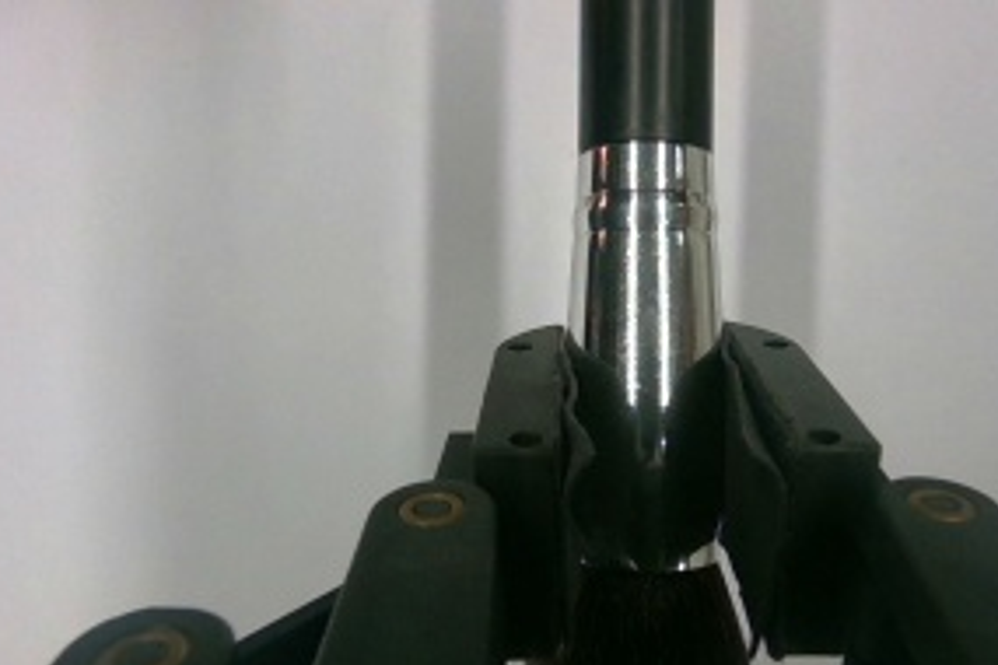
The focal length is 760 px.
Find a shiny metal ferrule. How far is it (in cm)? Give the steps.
Pixel: (646, 316)
Edge pixels: (646, 141), (646, 467)
Apparent size = 467 - 141 = 326 px
True size ≈ 3.8 cm
Depth = focal length · true size / apparent size = 760 · 3.8 / 326 = 8.9 cm
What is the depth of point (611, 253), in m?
0.09
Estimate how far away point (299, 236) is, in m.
0.18
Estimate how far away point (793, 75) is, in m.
0.18
